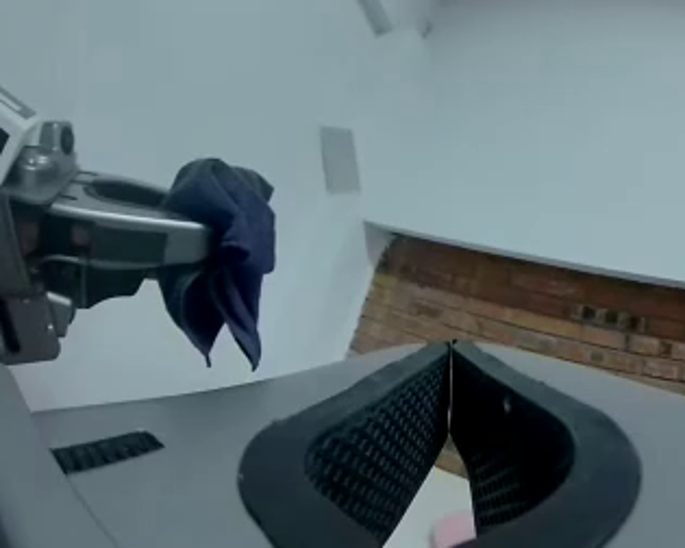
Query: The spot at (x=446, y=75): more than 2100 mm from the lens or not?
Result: no
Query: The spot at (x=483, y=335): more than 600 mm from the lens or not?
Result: yes
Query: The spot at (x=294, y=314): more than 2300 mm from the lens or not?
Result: no
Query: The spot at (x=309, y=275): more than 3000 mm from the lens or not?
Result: no
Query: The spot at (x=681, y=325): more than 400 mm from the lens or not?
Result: yes
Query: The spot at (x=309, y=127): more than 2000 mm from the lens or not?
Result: no
